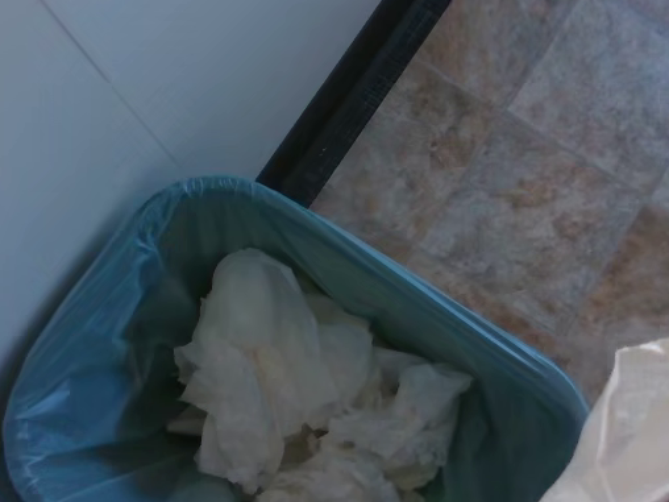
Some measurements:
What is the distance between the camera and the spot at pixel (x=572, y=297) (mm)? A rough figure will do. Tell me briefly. Roughly 908 millimetres.
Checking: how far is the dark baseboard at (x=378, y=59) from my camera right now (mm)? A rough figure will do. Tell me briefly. Its depth is about 958 millimetres.
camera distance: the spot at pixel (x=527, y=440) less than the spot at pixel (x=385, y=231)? yes
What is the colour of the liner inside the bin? Translucent blue
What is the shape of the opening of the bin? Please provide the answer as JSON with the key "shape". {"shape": "rounded rectangle"}
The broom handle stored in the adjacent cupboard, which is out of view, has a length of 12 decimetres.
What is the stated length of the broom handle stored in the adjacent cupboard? 12 decimetres
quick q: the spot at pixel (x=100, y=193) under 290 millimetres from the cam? no
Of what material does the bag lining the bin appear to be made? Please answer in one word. Plastic
